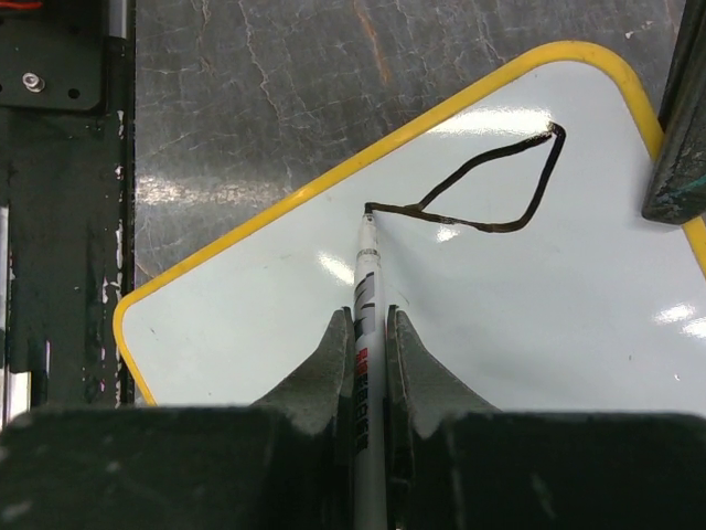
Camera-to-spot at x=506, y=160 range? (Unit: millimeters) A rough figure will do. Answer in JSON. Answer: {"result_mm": 162}
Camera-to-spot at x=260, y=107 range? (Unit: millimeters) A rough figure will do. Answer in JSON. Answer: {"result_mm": 324}
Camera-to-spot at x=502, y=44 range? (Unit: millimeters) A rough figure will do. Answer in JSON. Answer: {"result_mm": 359}
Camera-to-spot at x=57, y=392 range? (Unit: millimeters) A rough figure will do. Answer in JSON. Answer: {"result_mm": 292}
